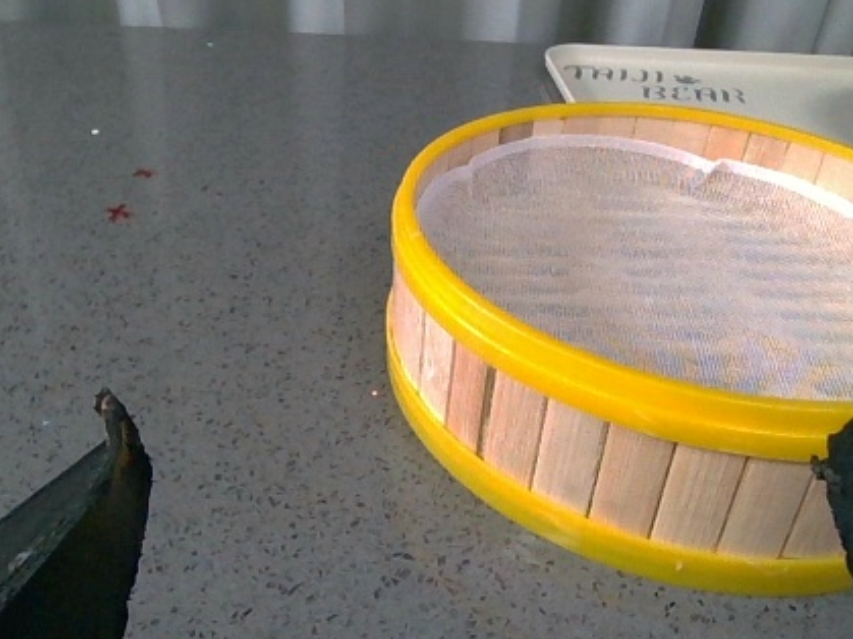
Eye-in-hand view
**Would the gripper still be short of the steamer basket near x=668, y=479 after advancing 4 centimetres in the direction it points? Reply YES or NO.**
YES.

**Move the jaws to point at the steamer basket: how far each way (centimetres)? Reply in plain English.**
6.0 centimetres to the right and 8.1 centimetres down in the tool frame.

